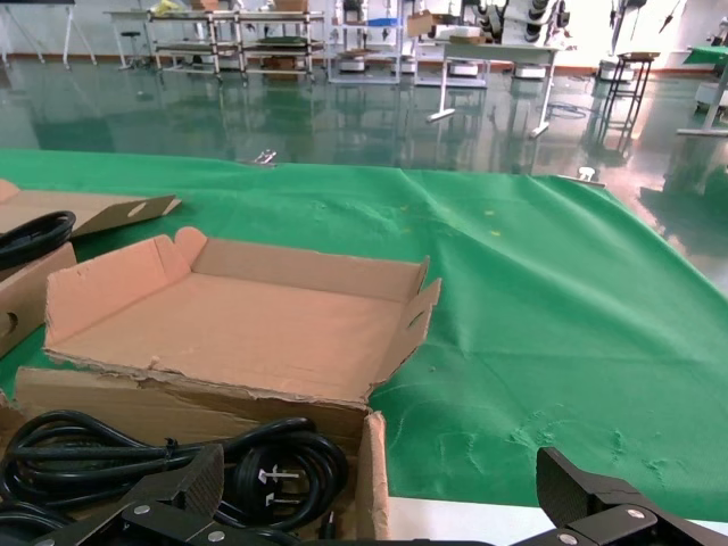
depth of pixel 480,346	364 millimetres
depth to pixel 287,36	4711 millimetres
estimated 3D distance, pixel 529,160 to pixel 287,36	3155 millimetres
pixel 325,432–pixel 415,208 distance	383 millimetres
distant one of pixel 529,160, pixel 415,208	pixel 529,160
